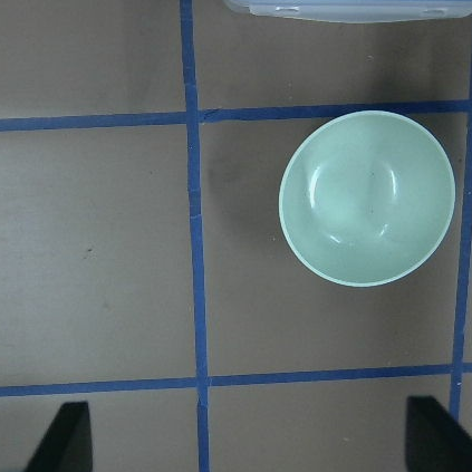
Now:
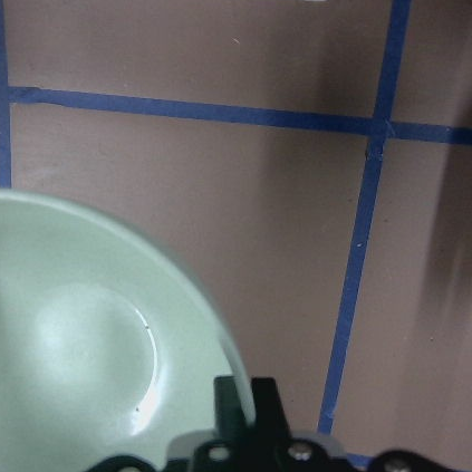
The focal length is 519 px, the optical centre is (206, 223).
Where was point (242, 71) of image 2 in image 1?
[376, 78]
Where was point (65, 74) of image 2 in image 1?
[243, 95]
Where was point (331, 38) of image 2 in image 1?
[436, 48]
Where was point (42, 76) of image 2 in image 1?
[226, 99]
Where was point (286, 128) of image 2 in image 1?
[410, 115]
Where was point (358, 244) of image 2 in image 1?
[469, 193]
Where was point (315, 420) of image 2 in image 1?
[451, 339]
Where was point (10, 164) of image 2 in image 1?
[200, 171]
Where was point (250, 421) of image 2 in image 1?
on the gripper
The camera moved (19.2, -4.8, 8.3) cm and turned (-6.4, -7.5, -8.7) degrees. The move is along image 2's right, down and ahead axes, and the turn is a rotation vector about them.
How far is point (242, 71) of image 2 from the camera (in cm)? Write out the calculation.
Same point in image 1: (376, 78)
Lens distortion: small
Without the rotation = (376, 78) rotated by (6.4, 7.5, 8.7) degrees = (490, 39)
Parallax in x = 490 - 242 = 248 px
Pixels from centre = 490 - 206 = 284 px
Depth = (focal length * move right - pixels from centre * move ahead) / parallax = (519 * 19.2 - 284 * 8.3) / 248 = (9964.8 - 2357.2) / 248 = 7607.6 / 248 = 30.7 cm
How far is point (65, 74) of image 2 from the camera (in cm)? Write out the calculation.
Same point in image 1: (243, 95)
Lens distortion: small
Without the rotation = (243, 95) rotated by (6.4, 7.5, 8.7) degrees = (339, 41)
Parallax in x = 339 - 65 = 274 px
Pixels from centre = 339 - 206 = 133 px
Depth = (focal length * move right - pixels from centre * move ahead) / parallax = (519 * 19.2 - 133 * 8.3) / 274 = (9964.8 - 1103.9) / 274 = 8860.9 / 274 = 32.3 cm
